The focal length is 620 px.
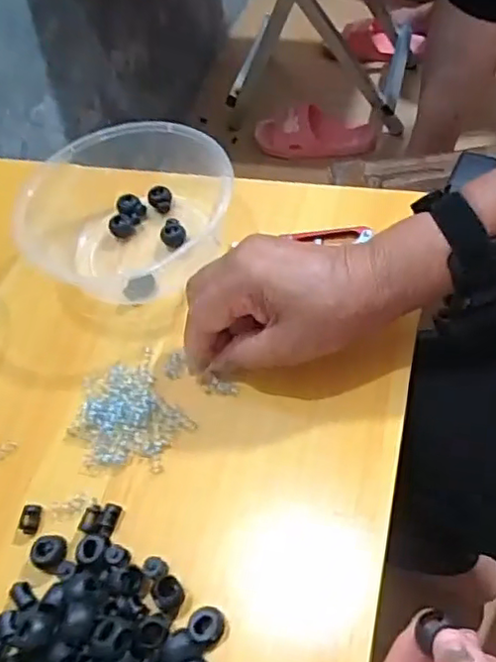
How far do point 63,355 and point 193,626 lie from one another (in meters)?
0.198

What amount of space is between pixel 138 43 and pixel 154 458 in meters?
0.976

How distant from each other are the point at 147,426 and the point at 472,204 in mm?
232

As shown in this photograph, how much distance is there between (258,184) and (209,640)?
0.307 meters

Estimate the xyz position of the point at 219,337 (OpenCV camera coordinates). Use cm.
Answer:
(-1.3, 0.3, 36.6)

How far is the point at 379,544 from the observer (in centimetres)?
33.3

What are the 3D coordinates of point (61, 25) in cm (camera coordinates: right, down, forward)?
(-26.9, -46.2, 96.9)

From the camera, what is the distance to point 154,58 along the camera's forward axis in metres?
1.172

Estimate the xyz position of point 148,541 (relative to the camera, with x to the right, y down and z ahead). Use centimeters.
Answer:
(-5.0, 11.3, 35.8)

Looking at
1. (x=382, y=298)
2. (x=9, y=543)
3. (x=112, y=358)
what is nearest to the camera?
(x=382, y=298)

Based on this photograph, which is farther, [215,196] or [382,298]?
[215,196]

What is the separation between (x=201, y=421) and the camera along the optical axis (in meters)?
0.389

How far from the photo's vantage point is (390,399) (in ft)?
1.189

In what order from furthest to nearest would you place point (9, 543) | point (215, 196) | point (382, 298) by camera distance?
point (215, 196) → point (9, 543) → point (382, 298)

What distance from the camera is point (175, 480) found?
0.375m

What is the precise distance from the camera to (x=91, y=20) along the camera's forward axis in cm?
103.7

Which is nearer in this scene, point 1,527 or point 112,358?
point 1,527

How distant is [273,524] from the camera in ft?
1.147

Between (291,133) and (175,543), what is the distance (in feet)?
3.180

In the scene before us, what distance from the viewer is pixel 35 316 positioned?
0.457m

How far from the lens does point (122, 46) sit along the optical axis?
109.9 centimetres

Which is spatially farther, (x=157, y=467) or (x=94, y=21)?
(x=94, y=21)

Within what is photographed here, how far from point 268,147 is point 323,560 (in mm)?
999
